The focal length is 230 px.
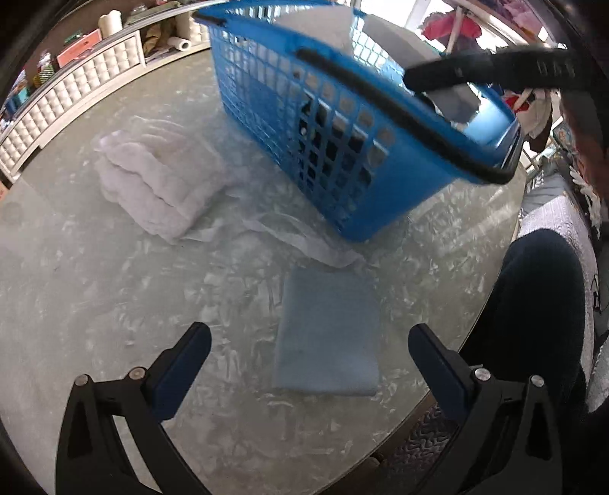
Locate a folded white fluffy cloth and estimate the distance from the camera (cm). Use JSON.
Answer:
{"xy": [152, 183], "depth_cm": 14.5}

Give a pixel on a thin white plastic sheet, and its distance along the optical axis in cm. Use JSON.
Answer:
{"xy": [305, 236], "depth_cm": 17.1}

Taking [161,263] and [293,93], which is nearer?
[293,93]

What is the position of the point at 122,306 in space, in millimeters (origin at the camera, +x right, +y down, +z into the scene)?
(-132, 38, 127)

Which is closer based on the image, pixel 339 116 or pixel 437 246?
pixel 339 116

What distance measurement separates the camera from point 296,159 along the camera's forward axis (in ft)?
0.484

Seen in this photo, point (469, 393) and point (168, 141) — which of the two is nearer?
point (469, 393)

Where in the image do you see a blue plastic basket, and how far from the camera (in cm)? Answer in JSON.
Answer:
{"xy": [289, 114], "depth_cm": 11.4}

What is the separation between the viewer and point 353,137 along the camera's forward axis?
3.45 inches

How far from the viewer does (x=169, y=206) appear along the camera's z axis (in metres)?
0.146

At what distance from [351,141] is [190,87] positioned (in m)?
0.269

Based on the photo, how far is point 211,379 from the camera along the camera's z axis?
0.125 m

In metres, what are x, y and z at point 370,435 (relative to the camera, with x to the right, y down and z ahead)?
(0.047, 0.131, 0.127)

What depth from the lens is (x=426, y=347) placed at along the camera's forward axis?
0.083m

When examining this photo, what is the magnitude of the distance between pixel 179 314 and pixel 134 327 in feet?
0.127

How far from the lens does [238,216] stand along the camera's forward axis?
16.7 centimetres

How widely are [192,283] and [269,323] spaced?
0.059 m

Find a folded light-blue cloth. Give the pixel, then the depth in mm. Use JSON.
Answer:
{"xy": [327, 335], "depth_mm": 148}

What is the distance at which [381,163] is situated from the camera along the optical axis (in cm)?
8.6

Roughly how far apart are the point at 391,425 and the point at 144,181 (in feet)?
0.874

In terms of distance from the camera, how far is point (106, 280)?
129 millimetres
